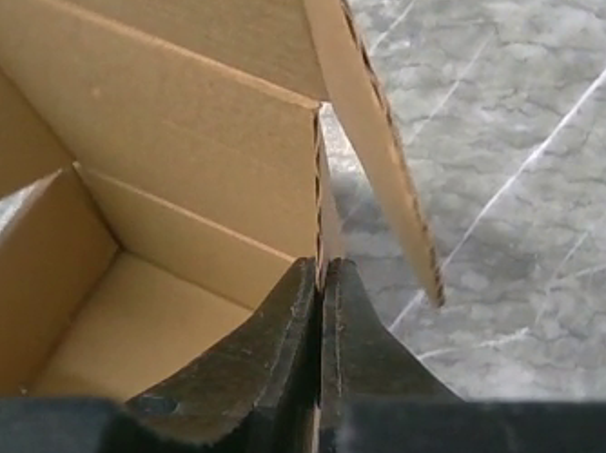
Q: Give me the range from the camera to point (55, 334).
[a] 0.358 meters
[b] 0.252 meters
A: b
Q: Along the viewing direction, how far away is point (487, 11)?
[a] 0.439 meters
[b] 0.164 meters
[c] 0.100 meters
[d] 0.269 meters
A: d
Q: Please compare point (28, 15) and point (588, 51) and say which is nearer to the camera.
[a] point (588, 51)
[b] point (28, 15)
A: b
